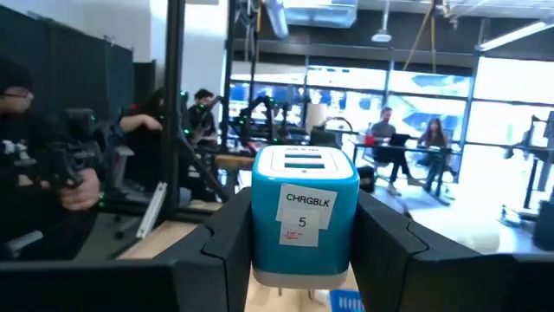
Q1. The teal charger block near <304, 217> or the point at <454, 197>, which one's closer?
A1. The teal charger block near <304, 217>.

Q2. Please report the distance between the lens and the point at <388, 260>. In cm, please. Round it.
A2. 7 cm.

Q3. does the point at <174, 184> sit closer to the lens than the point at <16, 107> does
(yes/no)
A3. Yes.

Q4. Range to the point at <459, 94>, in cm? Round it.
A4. 402 cm.

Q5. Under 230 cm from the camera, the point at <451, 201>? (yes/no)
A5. No.

